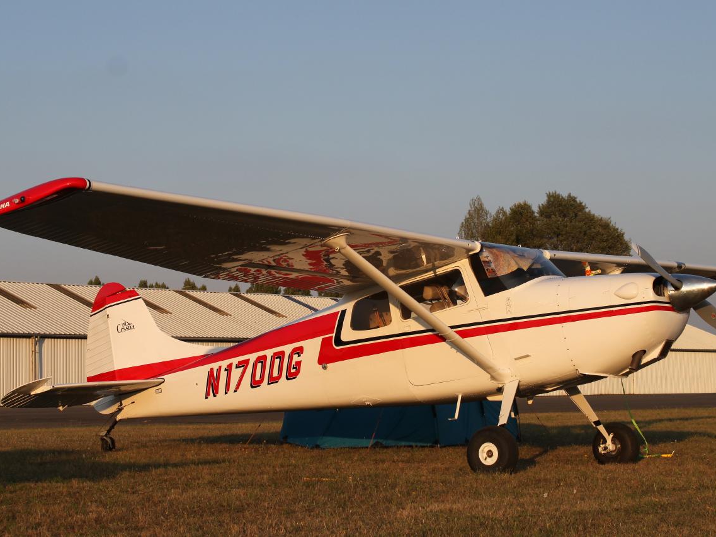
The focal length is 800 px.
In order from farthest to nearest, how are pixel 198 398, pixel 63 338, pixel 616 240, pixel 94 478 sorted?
pixel 616 240 → pixel 63 338 → pixel 198 398 → pixel 94 478

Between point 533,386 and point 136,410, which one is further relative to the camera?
point 136,410

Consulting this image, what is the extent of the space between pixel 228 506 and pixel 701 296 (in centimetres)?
515

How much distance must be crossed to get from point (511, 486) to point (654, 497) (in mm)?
1321

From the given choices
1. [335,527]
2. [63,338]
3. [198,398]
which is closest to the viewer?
[335,527]

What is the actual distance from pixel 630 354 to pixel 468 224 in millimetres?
67693

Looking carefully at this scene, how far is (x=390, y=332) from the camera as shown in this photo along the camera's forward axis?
10.1 meters

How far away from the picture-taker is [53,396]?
10.7 m

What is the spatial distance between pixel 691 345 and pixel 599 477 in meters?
48.4

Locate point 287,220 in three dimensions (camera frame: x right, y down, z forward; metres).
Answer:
(-0.71, -0.48, 8.05)

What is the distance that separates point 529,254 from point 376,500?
3.89 metres

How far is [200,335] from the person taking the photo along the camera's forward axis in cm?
3785

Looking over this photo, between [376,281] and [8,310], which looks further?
[8,310]

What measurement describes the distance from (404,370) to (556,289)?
2.16 meters

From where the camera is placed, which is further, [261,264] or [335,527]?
[261,264]

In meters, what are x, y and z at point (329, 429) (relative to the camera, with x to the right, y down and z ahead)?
(-0.47, 2.65, 13.14)

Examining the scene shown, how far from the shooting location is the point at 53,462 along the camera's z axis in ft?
32.6

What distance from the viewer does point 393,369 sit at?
32.9 ft

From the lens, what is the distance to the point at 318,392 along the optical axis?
10.8m

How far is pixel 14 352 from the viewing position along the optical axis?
109 ft

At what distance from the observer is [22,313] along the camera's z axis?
35860 mm

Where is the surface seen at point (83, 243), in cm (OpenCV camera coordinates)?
(-291, -26, 844)

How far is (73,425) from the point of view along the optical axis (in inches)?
773
